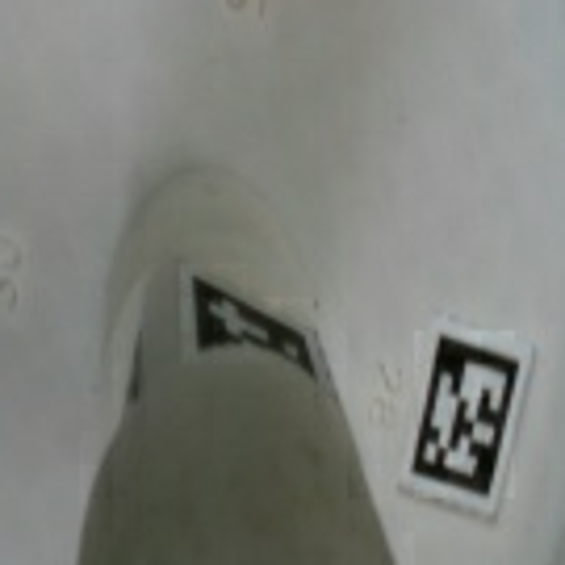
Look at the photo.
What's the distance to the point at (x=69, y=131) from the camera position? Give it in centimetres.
13.0 centimetres

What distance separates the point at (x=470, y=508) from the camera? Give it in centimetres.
16.4 centimetres

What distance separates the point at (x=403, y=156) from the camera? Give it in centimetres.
14.4 centimetres

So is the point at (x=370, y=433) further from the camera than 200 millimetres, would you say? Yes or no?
No

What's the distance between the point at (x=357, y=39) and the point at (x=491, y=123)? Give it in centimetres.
3.1 centimetres

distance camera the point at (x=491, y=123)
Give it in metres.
0.146 metres

